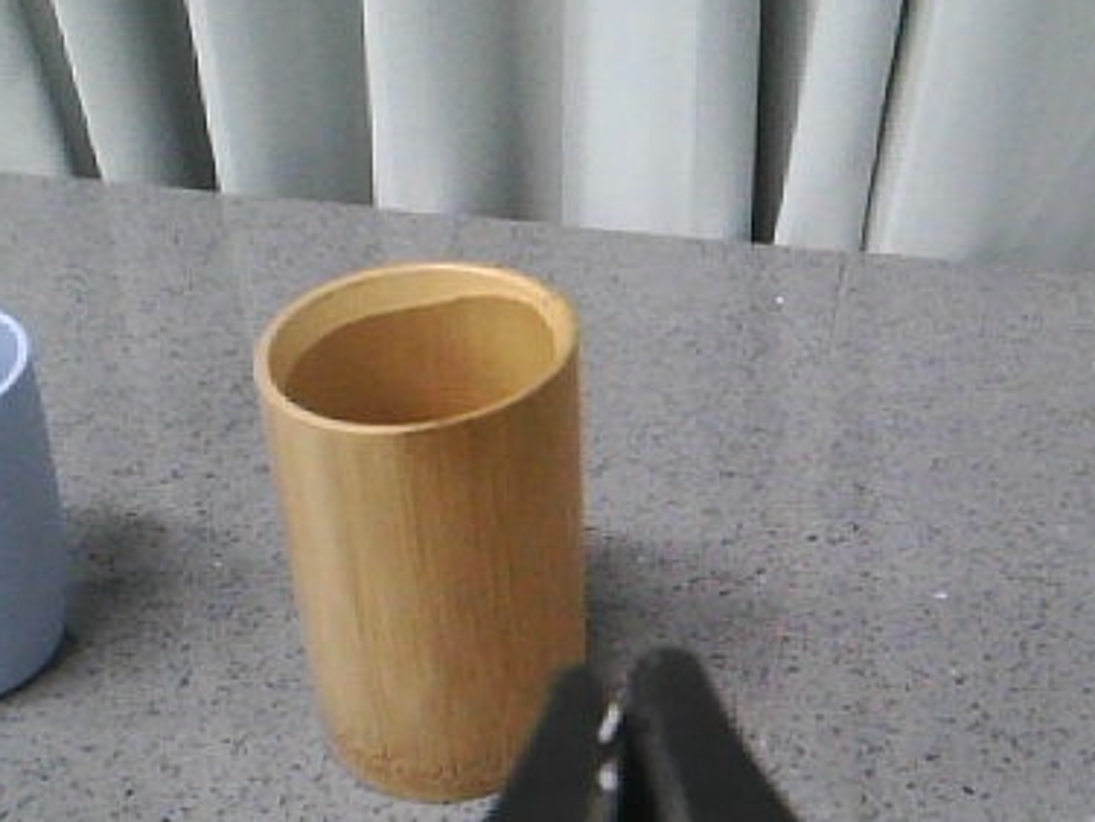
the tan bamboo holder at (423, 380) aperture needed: 2.9 inches
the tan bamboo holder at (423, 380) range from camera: 15.9 inches
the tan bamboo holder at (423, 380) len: 5.7 inches
